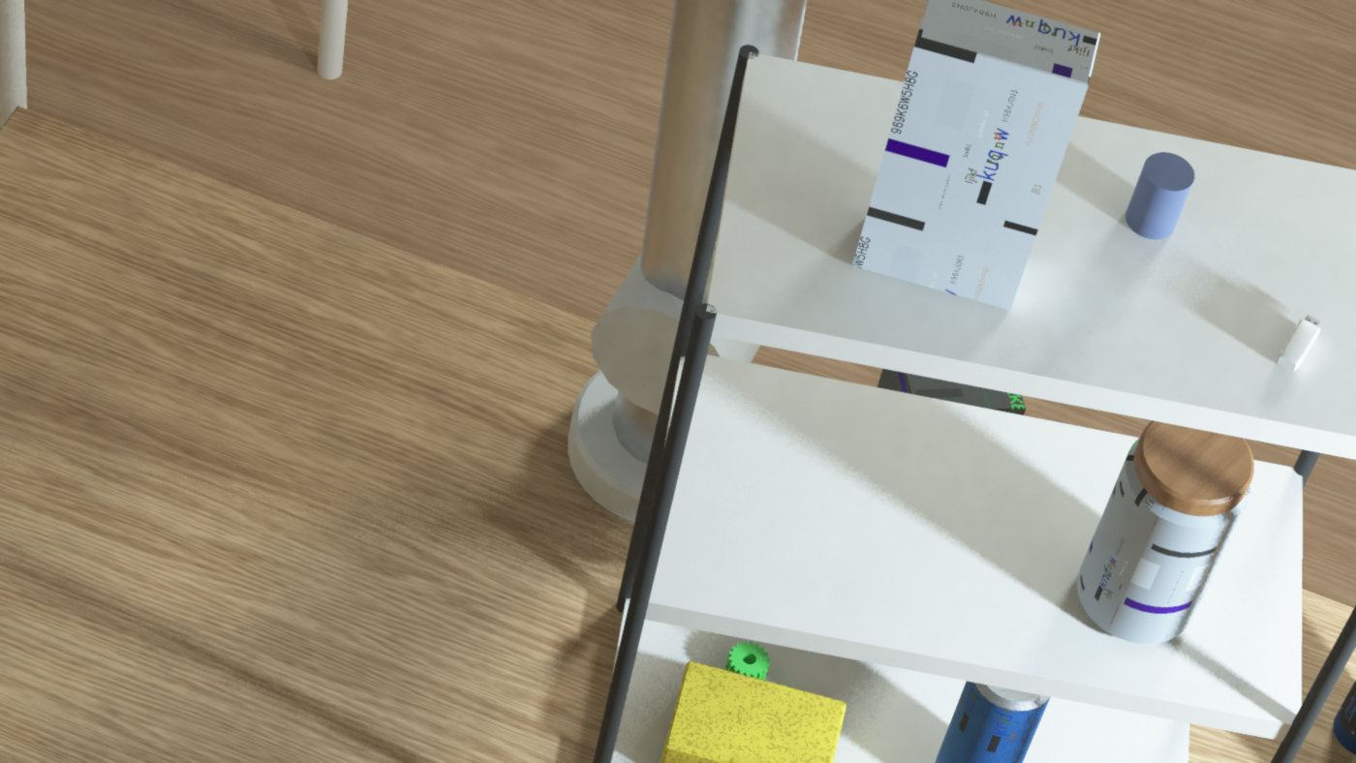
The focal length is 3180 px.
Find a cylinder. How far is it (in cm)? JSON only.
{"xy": [1159, 196], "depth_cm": 168.4}
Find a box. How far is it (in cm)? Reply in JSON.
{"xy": [975, 148], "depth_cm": 158.0}
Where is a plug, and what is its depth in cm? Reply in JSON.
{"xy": [1299, 343], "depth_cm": 166.7}
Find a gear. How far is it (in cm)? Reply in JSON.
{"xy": [749, 660], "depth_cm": 212.6}
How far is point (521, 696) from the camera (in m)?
2.12
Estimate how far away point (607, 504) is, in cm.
221.5
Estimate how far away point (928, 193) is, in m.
1.61
